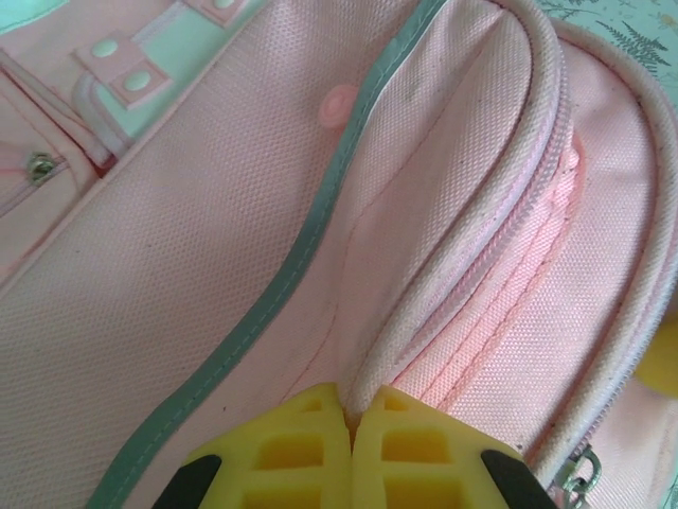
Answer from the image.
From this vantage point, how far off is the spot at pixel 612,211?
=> Its depth is about 4.1 in.
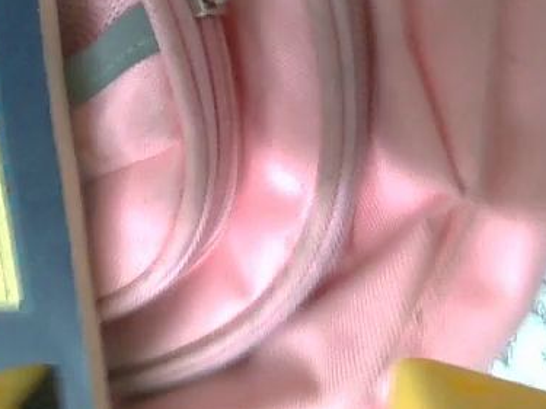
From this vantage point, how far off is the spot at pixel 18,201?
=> Its depth is about 4.2 in.
